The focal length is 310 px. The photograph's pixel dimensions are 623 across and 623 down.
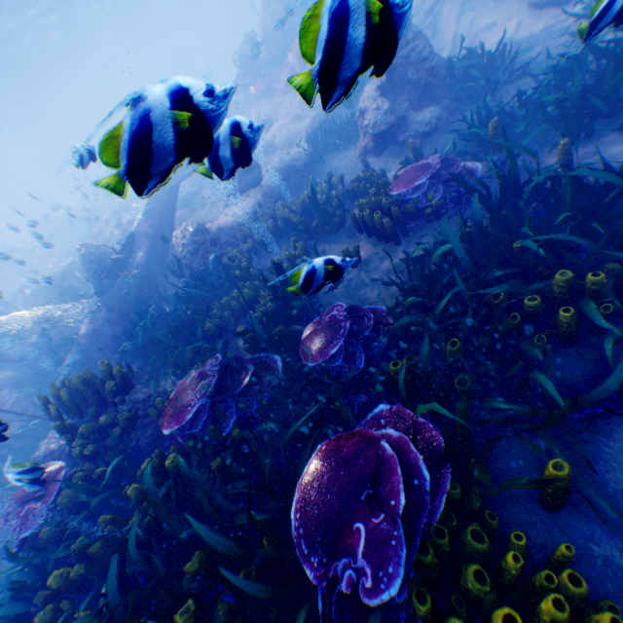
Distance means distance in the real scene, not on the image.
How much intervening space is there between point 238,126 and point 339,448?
9.35 feet

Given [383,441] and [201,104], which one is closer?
[201,104]

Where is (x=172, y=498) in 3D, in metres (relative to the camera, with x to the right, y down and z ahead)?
(-1.41, 1.91, 3.18)

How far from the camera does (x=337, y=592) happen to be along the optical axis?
2133 mm

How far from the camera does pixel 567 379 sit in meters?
3.14

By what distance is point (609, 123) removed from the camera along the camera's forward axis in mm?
4852

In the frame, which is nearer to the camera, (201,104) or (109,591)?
(201,104)

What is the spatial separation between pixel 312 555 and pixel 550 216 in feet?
15.2

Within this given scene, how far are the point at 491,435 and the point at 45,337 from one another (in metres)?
12.8

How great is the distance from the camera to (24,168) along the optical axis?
76.6 meters

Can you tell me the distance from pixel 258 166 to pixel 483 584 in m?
11.4

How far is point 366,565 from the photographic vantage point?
6.27 feet

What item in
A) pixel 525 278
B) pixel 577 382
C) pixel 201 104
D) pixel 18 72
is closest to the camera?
pixel 201 104

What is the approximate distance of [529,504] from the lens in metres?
2.64

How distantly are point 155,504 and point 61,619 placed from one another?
5.75 feet

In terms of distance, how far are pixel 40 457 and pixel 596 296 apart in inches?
332

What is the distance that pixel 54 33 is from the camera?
2722 cm

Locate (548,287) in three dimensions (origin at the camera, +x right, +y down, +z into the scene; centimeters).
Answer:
(262, -26, 345)

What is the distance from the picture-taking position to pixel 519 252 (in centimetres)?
380

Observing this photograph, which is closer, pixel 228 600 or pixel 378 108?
pixel 228 600

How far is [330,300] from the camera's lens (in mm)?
5809

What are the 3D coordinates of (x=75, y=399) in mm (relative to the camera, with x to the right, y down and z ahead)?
(-3993, 1490, 5270)

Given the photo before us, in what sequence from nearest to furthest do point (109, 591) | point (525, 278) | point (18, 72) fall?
1. point (109, 591)
2. point (525, 278)
3. point (18, 72)
